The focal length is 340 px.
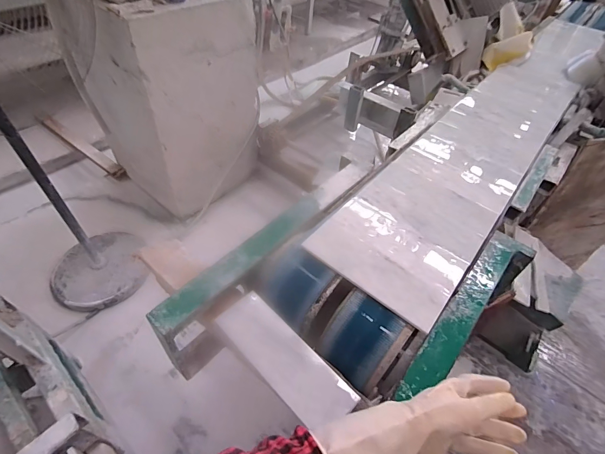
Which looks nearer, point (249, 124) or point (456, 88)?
point (456, 88)

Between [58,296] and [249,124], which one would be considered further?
[249,124]

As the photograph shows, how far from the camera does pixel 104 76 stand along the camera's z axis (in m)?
1.272

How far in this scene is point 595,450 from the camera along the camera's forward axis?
1.158 meters

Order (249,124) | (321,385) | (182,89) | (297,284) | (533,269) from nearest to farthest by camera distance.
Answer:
(321,385) → (297,284) → (533,269) → (182,89) → (249,124)

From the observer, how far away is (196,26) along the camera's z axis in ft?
3.990

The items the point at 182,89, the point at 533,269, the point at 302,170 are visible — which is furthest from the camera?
the point at 302,170

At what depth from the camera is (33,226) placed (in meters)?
1.684

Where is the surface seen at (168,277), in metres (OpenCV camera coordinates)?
(-0.318, 0.119, 0.799)

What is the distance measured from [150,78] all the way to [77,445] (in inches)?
43.31

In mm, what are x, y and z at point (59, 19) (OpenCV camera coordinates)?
(-955, -812, 1321)

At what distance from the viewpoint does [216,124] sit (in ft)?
5.079

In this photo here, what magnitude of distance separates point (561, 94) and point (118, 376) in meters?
2.050

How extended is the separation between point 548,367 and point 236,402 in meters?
1.213

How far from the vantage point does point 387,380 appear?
26.53 inches

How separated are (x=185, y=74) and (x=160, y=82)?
111 millimetres

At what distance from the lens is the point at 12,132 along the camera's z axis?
1.000m

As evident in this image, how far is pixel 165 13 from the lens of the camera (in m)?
1.103

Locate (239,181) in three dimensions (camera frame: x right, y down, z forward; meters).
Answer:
(-0.344, -0.250, 1.838)

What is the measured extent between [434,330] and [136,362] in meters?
1.127

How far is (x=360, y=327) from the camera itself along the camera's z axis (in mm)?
665

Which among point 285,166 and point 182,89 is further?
point 285,166

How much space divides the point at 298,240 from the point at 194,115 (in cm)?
96.1
